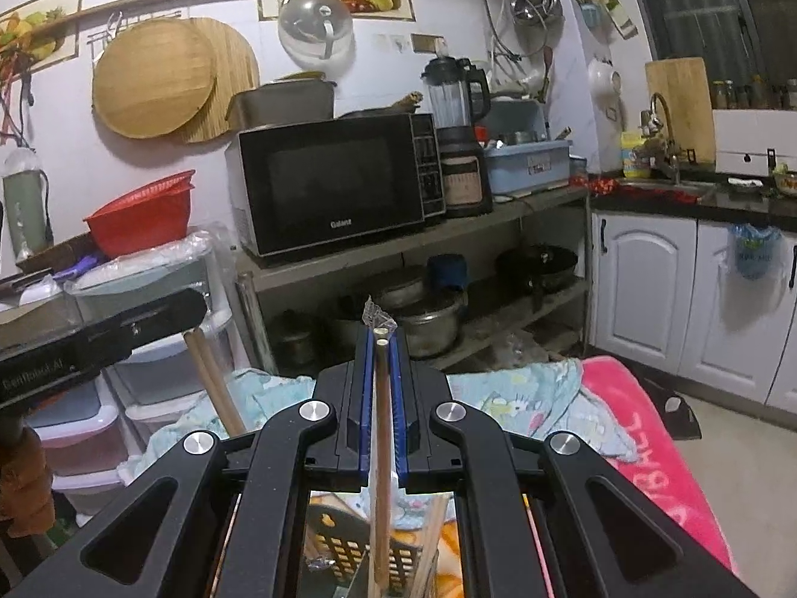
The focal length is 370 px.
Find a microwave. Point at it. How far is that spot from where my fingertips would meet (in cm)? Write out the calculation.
Where the fingertips would meet: pixel (383, 348), depth: about 12.9 cm
Microwave: pixel (311, 184), depth: about 75.1 cm
Forward = object depth - fingertip depth = 75.1 - 12.9 = 62.2 cm
Right of the fingertips: about -14.3 cm
Down from the fingertips: about -16.6 cm
Distance = sqrt(forward^2 + right^2 + down^2) = sqrt(62.2^2 + (-14.3)^2 + (-16.6)^2) = 65.9 cm
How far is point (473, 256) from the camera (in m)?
1.449
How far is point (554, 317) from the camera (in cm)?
138.1
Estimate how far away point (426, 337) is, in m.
0.943
